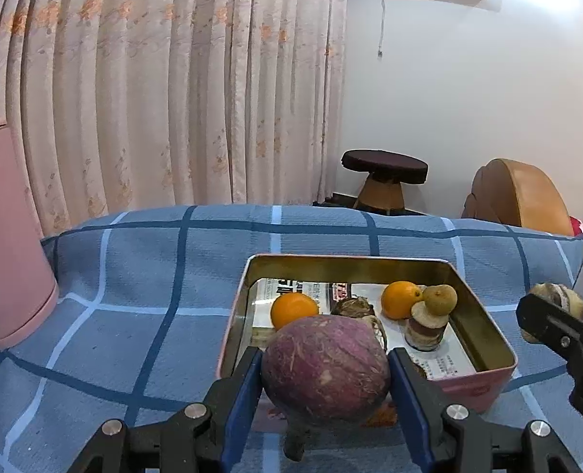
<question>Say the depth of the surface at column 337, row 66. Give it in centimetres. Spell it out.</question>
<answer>two hundred nine centimetres</answer>
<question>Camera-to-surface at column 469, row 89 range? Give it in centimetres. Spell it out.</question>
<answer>one hundred eighty-three centimetres</answer>
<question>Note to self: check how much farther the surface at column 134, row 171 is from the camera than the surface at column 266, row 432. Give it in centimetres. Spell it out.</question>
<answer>eighty-seven centimetres</answer>
